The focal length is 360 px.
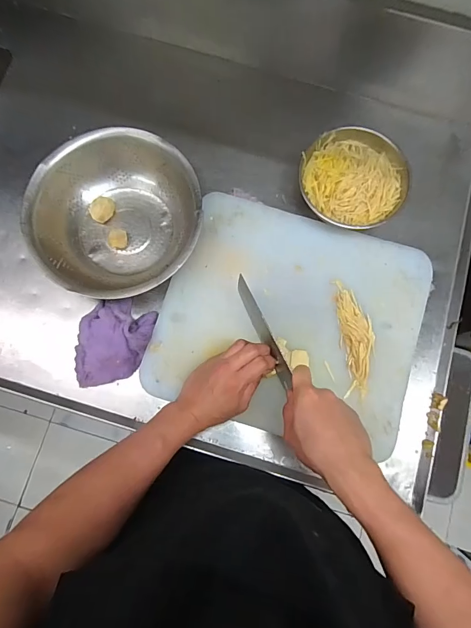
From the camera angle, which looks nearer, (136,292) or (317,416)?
(317,416)

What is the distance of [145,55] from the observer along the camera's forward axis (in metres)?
0.715

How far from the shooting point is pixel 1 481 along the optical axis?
4.476 feet

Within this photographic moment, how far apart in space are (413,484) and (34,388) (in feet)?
1.949

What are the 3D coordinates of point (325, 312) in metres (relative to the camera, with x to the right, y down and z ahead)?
(0.142, -0.003, 0.574)

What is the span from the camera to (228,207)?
60.2 centimetres

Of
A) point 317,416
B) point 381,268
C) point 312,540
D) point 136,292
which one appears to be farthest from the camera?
point 381,268

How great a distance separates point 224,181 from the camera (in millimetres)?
652

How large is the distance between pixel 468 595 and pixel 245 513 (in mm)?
210

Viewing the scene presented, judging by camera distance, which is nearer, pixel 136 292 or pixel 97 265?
pixel 136 292

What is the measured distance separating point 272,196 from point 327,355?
28.8 centimetres

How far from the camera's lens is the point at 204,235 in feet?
1.942

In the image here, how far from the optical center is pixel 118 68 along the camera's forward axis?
0.720 m

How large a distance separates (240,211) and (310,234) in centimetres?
12.0

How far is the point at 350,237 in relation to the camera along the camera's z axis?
1.955ft

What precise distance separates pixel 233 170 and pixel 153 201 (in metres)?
0.158

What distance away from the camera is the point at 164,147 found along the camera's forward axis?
0.562 m

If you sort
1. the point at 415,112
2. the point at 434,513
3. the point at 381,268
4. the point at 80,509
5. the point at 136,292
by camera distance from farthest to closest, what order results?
the point at 434,513 → the point at 415,112 → the point at 381,268 → the point at 136,292 → the point at 80,509

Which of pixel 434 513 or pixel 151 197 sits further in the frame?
pixel 434 513

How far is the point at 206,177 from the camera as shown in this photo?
0.651 m

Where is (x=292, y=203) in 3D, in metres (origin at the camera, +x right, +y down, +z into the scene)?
(0.099, -0.189, 0.624)

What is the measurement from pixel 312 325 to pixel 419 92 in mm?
487

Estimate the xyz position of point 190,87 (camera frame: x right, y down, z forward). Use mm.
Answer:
(-94, -472, 765)
